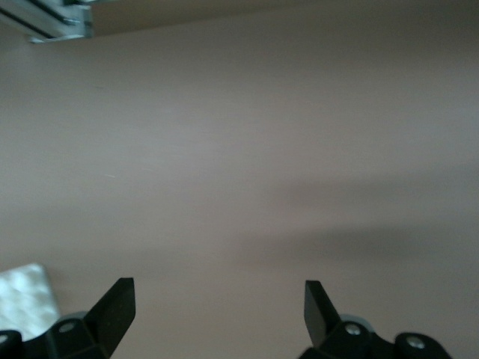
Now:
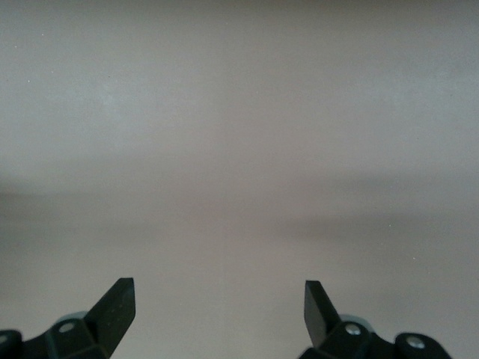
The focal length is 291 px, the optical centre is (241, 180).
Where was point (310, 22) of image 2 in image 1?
out of view
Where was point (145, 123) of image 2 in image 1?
[303, 212]
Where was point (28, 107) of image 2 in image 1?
[146, 199]
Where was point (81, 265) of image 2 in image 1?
out of view
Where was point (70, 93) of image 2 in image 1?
[201, 178]
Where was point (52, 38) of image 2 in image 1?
[179, 112]
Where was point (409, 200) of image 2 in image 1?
out of view
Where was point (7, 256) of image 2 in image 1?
out of view
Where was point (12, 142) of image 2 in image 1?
[125, 245]
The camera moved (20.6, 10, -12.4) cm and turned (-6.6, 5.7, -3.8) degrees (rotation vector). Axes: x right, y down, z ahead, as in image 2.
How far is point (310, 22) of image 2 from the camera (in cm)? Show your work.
Match in image 1: out of view, so can't triangulate
Depth ≈ 46.5 cm
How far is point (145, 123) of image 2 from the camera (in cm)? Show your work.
Match in image 1: (303, 212)
Lens distortion: small
Corrected for the turn = (303, 212) rotated by (6.6, -5.7, 3.8) degrees = (272, 181)
Shift in x = 272 - 145 = 127 px
Pixels from centre = 272 - 241 = 31 px
Depth = (focal length * move right - pixels from centre * move ahead) / shift = (291 * 20.6 - 31 * (-12.4)) / 127 = (5994.6 - (-384.4)) / 127 = 6379 / 127 = 50.2 cm
